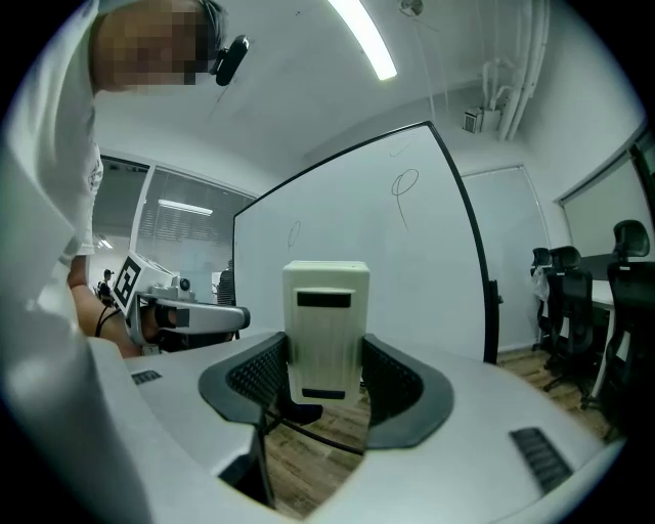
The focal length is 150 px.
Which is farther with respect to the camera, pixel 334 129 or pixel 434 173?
pixel 334 129

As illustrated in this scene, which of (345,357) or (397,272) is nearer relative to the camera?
(345,357)

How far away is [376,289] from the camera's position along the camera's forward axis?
473 millimetres

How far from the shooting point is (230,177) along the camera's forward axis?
5.360 ft

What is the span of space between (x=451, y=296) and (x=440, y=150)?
46.2 centimetres

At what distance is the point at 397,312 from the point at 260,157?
8.685ft

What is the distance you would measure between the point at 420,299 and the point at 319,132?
2.94 m

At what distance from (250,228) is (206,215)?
1033 millimetres

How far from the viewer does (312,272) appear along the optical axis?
0.305 ft

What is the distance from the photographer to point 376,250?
48.2cm

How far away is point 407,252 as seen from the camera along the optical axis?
1.417 ft

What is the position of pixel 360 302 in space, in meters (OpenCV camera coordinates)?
(0.020, 0.026, 0.092)

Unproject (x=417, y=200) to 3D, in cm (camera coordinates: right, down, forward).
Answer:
(27.5, -18.4, 42.3)

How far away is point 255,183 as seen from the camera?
6.333 ft

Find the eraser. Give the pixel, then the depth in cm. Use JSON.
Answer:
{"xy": [325, 318], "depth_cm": 9.2}

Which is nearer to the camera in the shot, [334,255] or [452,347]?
[452,347]

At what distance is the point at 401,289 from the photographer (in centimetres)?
43.4

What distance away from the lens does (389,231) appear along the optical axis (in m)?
0.46
